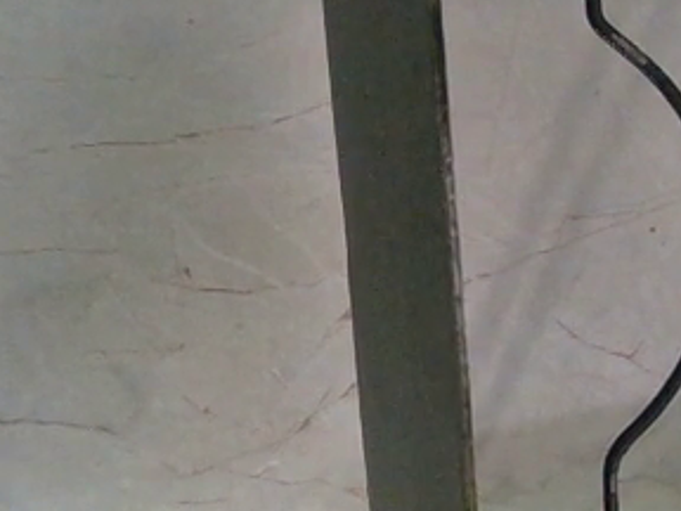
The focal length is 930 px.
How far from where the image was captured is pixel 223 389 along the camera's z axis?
0.472 ft

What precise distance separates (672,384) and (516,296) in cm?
3.4

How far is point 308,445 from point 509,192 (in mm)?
51

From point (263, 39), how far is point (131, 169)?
26 mm

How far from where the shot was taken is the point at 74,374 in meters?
0.140

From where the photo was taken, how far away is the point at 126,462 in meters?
0.144

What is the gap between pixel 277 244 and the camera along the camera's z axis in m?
0.142

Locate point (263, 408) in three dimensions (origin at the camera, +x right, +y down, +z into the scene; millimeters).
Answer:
(-11, 23, 145)

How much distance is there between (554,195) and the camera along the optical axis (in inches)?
5.80

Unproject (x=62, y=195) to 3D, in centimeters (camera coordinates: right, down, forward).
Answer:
(-3.8, -0.8, 13.6)

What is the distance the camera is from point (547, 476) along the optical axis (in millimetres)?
155

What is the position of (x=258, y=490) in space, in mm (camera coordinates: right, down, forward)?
(-12, 37, 148)

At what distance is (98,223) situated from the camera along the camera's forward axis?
0.137 meters

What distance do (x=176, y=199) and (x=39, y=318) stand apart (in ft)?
0.083

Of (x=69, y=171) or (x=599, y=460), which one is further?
(x=599, y=460)

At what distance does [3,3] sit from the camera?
131 millimetres

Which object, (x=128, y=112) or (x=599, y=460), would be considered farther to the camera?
(x=599, y=460)

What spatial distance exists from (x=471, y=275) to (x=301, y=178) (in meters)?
0.031

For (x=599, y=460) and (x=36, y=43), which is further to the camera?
(x=599, y=460)

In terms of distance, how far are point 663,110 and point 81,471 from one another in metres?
0.107

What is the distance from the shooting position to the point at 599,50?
14.5 cm
